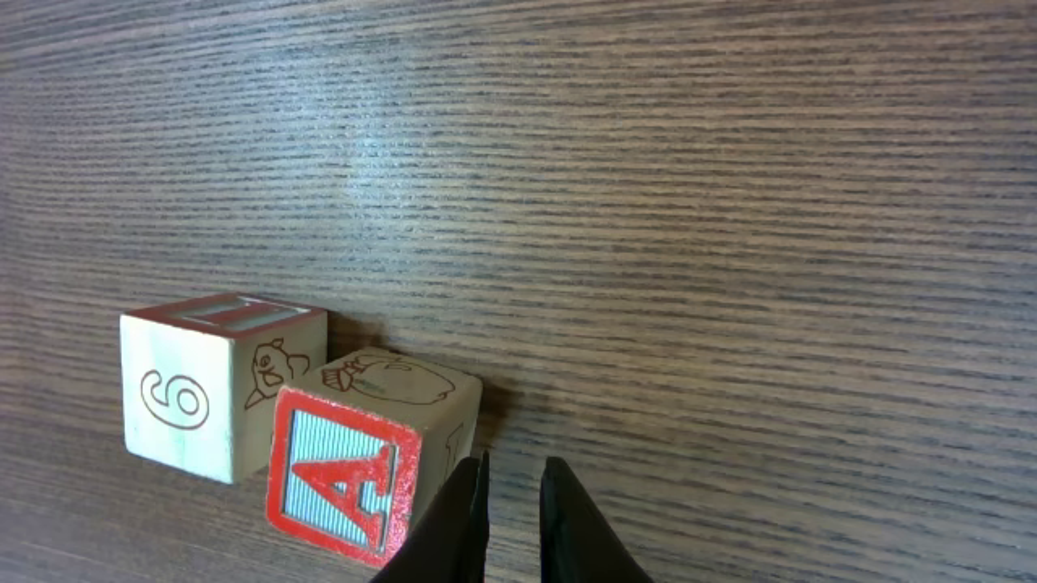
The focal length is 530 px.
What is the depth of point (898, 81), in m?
0.086
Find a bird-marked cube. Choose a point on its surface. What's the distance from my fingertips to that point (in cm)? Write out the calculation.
Where the fingertips would meet: pixel (512, 482), depth ≈ 9.5 cm
Bird-marked cube: pixel (376, 413), depth ≈ 9.1 cm
Forward = object depth - fingertip depth = 9.1 - 9.5 = -0.4 cm
Right of the fingertips ≈ -2.3 cm
Down from the fingertips ≈ -1.3 cm
Total distance = √(forward² + right² + down²) = √((-0.4)² + (-2.3)² + (-1.3)²) = 2.7 cm
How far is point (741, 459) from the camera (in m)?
0.102
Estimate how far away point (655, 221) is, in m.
0.101
